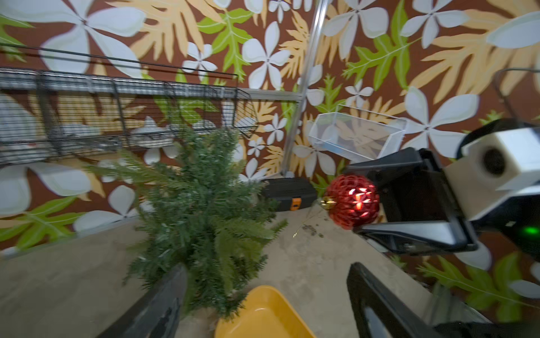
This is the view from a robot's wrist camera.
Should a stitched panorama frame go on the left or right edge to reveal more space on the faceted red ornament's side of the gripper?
right
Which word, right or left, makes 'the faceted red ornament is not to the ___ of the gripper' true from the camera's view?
left
